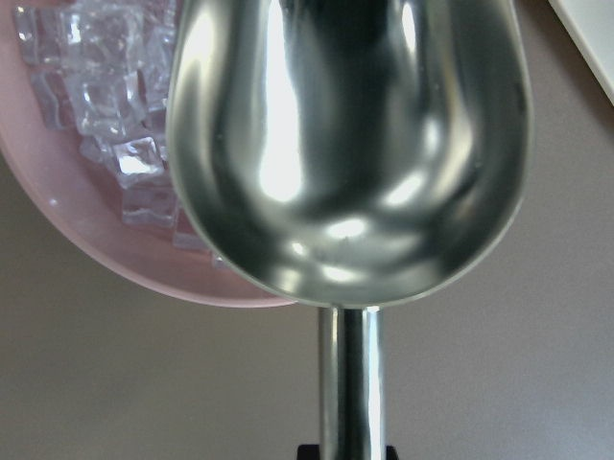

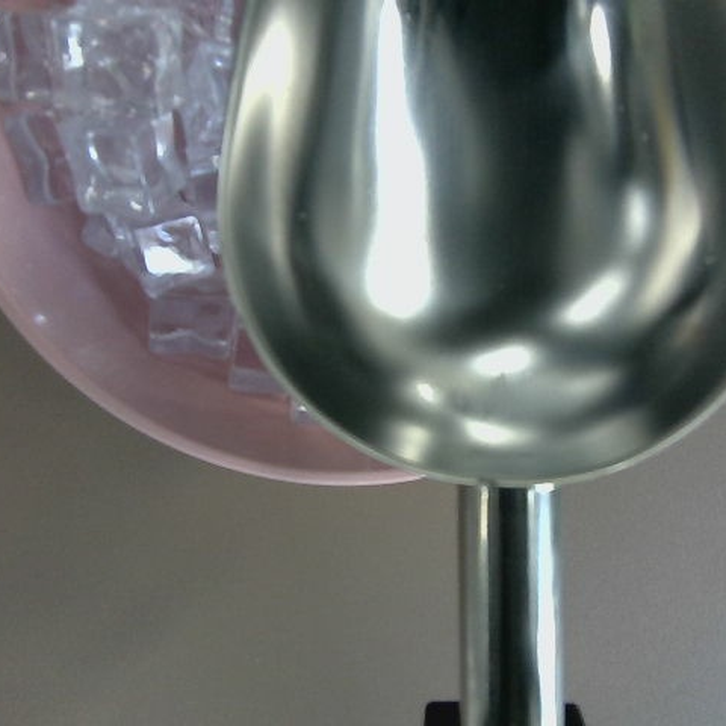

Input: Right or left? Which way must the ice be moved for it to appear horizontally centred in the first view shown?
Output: right
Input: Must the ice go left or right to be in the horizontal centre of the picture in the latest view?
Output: right
